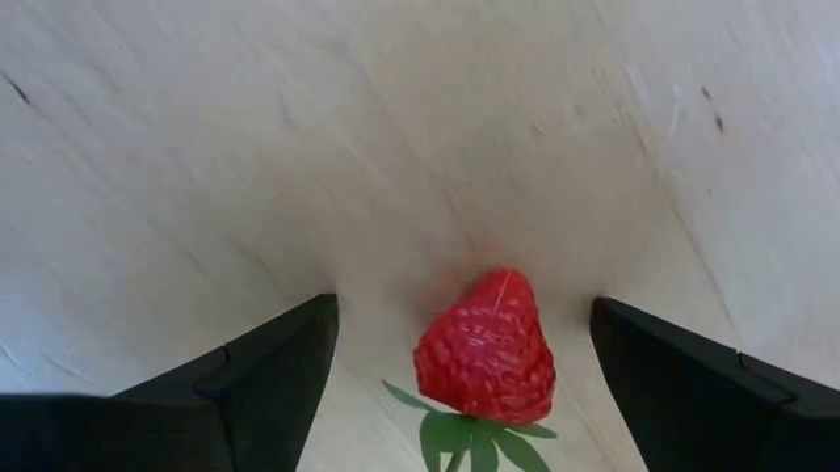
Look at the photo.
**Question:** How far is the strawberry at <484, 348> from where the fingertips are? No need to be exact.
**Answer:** 2 cm.

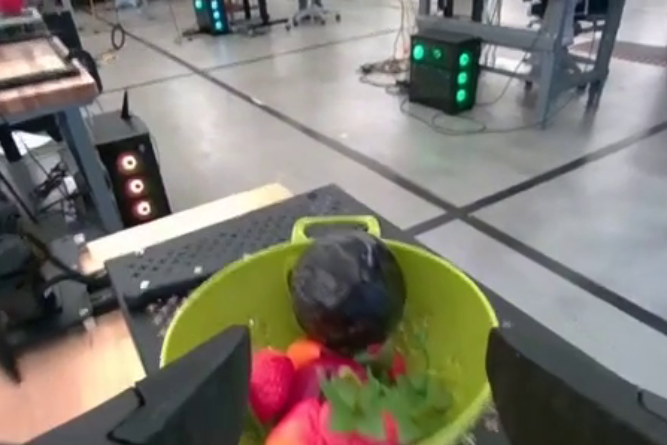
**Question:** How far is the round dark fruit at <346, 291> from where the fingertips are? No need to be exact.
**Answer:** 12 cm.

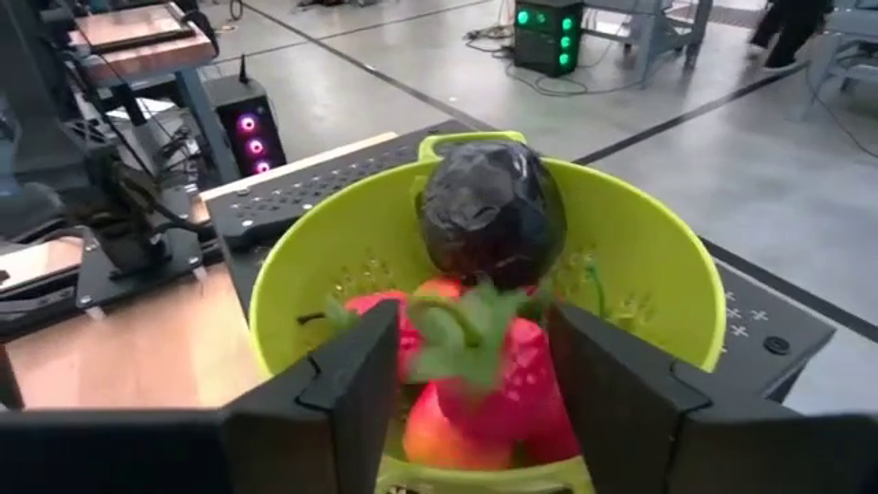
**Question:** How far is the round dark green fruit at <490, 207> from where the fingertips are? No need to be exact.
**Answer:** 6 cm.

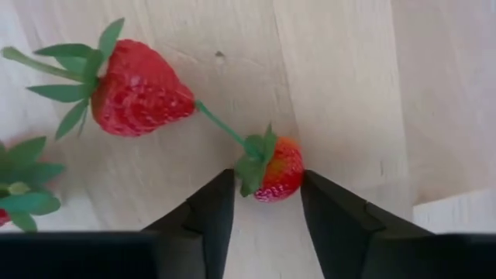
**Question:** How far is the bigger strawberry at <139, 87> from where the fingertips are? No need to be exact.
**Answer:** 6 cm.

